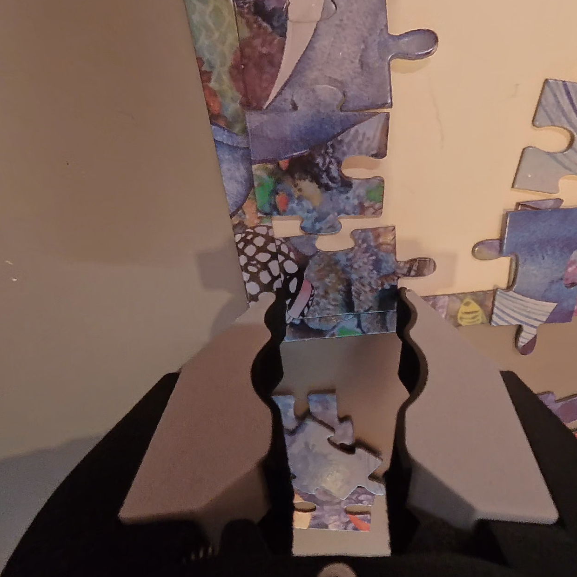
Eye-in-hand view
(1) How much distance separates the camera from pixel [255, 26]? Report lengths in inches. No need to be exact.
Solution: 5 in or so.
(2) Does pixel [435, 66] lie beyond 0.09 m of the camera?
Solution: yep
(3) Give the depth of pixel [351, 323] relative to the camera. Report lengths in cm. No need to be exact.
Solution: Estimated at 16 cm.
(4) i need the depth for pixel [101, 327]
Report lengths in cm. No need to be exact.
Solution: That's 18 cm.
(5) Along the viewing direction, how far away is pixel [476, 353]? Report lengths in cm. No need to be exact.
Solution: About 9 cm from the camera.
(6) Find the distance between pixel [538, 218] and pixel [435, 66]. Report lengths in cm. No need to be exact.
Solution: About 7 cm apart.
